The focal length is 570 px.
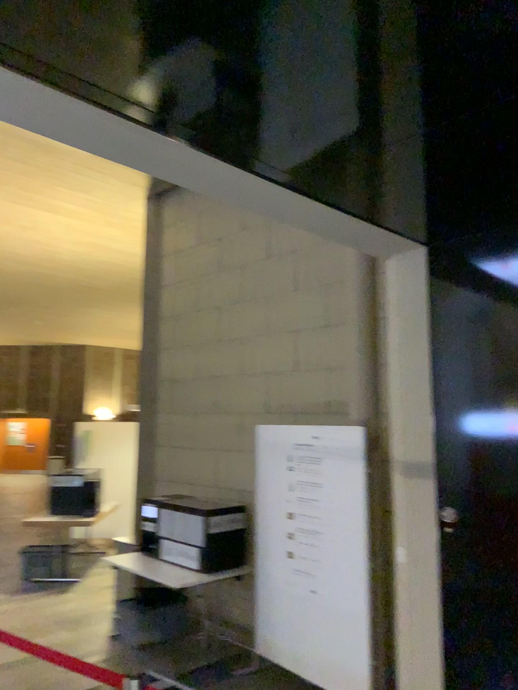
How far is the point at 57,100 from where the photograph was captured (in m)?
1.88

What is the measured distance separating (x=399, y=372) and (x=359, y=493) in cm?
99

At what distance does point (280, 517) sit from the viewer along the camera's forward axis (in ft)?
15.4

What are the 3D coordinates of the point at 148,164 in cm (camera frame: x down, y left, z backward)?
(-68, 43, -226)

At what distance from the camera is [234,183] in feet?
8.21

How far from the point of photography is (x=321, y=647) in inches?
163

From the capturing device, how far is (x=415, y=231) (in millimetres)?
3492

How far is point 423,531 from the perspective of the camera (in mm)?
3258

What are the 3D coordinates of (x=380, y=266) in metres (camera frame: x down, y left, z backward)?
(-0.52, -0.90, -4.19)

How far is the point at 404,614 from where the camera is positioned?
11.3 feet

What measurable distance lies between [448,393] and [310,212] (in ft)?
4.28

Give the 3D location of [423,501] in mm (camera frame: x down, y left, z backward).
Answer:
(935, -945, -3268)

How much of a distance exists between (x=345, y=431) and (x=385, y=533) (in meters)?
0.74

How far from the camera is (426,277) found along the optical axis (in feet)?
11.2

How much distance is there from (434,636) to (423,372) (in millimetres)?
1459

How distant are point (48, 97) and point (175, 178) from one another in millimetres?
664

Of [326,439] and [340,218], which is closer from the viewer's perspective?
[340,218]

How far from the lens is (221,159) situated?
2250mm

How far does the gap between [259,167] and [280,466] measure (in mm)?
2963
